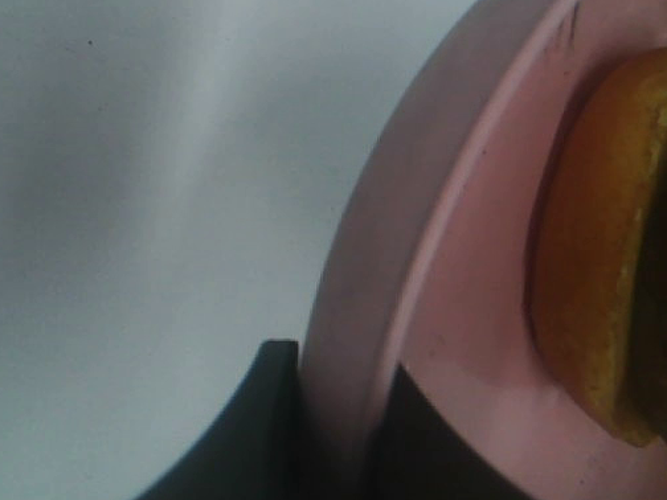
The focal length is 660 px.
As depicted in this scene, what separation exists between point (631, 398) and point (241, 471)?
9.5cm

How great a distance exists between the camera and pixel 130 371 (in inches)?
10.01

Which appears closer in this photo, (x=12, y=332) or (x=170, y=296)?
(x=12, y=332)

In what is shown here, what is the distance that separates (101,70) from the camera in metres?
0.237

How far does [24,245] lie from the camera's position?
0.225 metres

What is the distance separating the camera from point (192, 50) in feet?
0.850

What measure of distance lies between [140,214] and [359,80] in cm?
13.1

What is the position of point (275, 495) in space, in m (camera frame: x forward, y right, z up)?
(0.072, -0.006, -0.026)

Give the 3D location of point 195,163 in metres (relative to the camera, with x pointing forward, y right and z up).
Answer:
(0.264, -0.056, 0.035)

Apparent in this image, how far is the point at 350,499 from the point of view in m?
0.086

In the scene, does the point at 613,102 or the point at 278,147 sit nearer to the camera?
the point at 613,102

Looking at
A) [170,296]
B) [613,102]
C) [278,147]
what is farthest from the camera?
[278,147]

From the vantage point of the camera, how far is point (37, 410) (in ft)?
0.767

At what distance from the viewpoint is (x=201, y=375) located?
0.275 m

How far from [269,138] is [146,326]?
0.312 ft

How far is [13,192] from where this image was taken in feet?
0.727

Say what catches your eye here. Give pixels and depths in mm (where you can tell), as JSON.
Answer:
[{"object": "burger", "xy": [638, 254], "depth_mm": 133}, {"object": "smooth pink plate", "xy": [454, 254]}]

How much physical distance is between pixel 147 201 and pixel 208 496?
196 mm
